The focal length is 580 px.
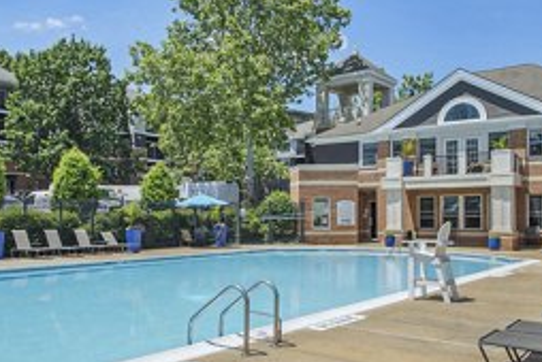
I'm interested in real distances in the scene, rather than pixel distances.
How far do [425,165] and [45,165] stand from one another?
92.8ft

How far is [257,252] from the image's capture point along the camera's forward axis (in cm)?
2743

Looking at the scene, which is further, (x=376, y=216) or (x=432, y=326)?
(x=376, y=216)

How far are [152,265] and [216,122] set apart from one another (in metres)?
14.7

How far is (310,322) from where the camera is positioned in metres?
8.55

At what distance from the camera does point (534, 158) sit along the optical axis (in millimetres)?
30030

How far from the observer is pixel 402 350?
7066 mm

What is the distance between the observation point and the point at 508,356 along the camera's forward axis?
6882mm

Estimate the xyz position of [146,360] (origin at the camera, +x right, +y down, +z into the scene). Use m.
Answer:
(-1.39, 2.00, 6.21)

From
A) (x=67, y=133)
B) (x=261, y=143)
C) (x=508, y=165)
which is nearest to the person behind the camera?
(x=508, y=165)

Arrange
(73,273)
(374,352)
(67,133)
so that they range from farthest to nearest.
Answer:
1. (67,133)
2. (73,273)
3. (374,352)

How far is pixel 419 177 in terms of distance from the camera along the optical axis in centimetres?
3197

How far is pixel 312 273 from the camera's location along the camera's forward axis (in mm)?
20109

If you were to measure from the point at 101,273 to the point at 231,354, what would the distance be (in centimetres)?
1251

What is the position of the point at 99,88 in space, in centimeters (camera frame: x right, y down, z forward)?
(-1390, -740, 4604)

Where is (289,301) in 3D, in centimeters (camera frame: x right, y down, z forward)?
(41, 295, 1400)

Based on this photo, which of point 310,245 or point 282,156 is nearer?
point 310,245

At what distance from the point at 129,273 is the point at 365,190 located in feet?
62.7

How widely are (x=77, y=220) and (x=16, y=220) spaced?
2.86m

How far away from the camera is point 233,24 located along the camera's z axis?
35.1 m

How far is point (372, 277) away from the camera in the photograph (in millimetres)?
18695

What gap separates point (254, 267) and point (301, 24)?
18986 mm
